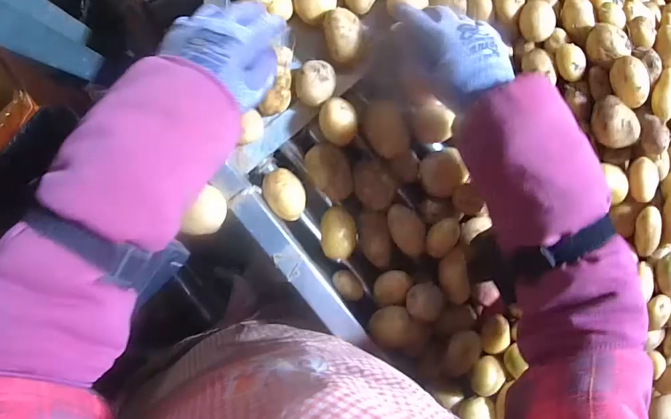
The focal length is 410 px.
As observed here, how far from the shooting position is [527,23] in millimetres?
389

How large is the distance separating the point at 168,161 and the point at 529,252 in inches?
11.11

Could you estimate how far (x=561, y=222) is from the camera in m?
0.268

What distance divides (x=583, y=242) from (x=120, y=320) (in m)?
0.332

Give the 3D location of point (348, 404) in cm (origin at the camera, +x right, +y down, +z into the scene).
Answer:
(1.0, 9.0, 17.8)

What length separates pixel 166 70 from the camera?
22.8 cm

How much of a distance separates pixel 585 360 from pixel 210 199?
1.082ft

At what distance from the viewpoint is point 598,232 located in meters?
0.268

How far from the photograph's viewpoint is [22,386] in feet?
0.519

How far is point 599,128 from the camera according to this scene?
0.355m

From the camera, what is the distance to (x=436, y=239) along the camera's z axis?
1.313 feet

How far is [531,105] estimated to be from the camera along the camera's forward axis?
0.873ft

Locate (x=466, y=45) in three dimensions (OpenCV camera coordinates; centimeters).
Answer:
(11.4, -12.9, 30.8)

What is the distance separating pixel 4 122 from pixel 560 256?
2.470ft

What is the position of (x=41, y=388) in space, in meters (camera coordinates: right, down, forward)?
(-0.153, 0.103, 0.167)

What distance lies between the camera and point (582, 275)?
0.260 m

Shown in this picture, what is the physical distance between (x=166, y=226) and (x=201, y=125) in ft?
0.223
